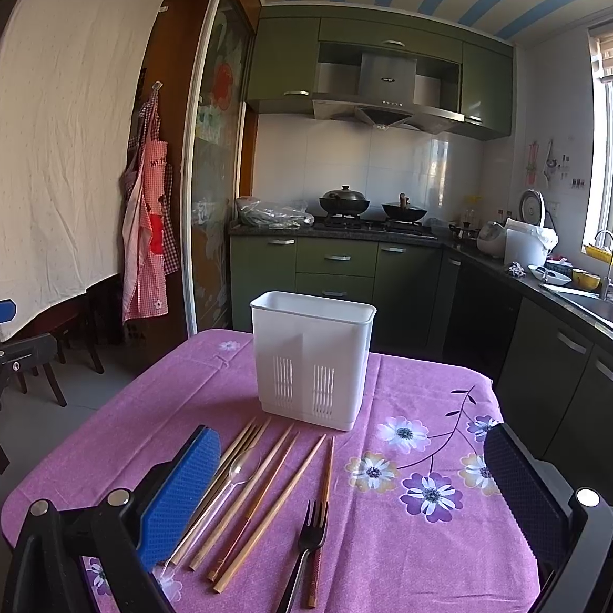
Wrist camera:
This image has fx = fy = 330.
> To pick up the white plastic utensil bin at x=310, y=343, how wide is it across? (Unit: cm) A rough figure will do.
14 centimeters
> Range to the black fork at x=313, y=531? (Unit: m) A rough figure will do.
That's 0.27 meters.
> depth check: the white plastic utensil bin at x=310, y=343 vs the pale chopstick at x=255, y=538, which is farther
I'd go with the white plastic utensil bin.
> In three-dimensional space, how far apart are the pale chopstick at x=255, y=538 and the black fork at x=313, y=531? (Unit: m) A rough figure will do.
~0.06 meters
